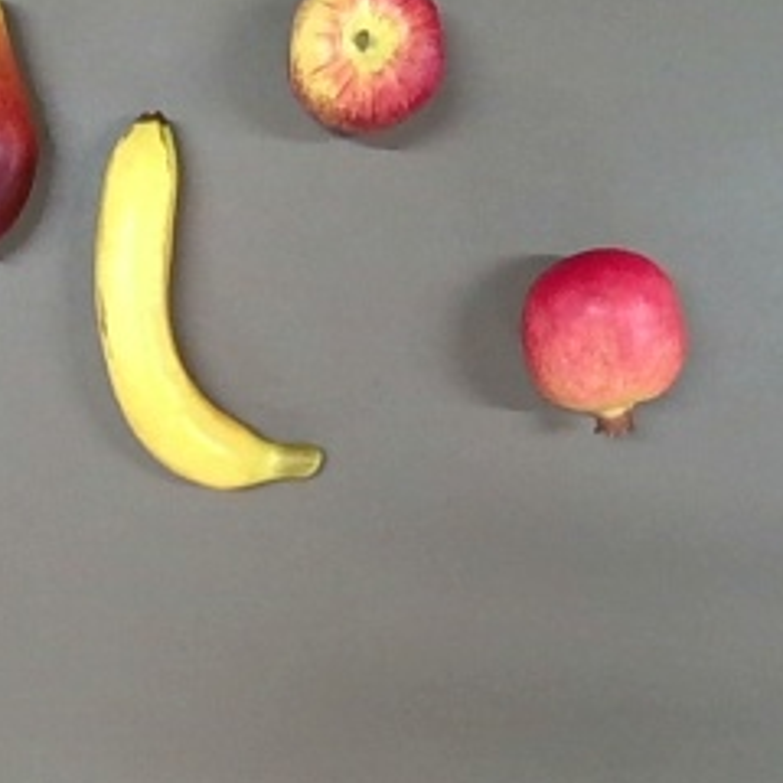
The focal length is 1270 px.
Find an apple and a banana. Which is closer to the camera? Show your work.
Apple: at (363, 34), depth: about 56.2 cm
Banana: at (213, 448), depth: about 62.2 cm
Comparison: 56.2 < 62.2
Answer: apple
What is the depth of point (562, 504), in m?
0.655
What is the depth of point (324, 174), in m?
0.630
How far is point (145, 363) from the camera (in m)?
0.608
